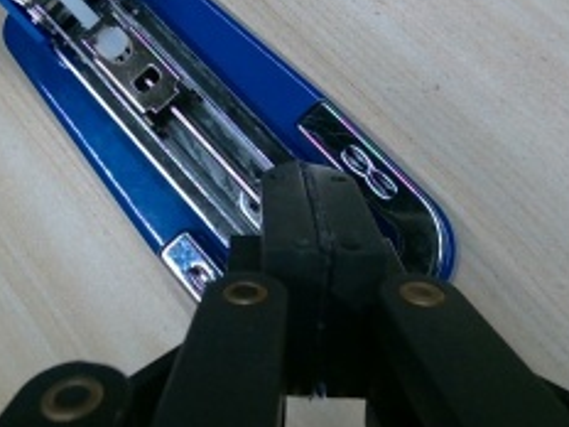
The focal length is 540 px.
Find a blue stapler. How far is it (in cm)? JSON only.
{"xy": [187, 109], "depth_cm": 14.3}
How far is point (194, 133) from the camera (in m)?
0.142
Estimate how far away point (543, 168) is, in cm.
12.9
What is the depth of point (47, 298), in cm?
14.9
